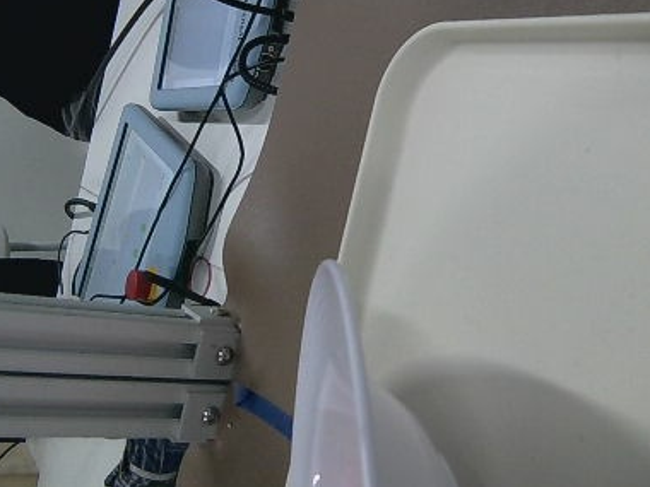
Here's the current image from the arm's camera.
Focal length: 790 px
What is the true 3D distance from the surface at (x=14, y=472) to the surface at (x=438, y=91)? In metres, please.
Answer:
Looks like 0.933 metres.
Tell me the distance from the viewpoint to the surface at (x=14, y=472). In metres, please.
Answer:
Maybe 1.052 metres.
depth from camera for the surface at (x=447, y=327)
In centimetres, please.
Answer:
30.0 centimetres or so.
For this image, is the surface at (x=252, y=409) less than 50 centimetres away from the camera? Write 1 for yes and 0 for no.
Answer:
1
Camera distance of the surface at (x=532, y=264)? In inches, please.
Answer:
10.6 inches, roughly.
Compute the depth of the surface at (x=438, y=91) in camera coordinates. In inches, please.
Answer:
About 12.6 inches.
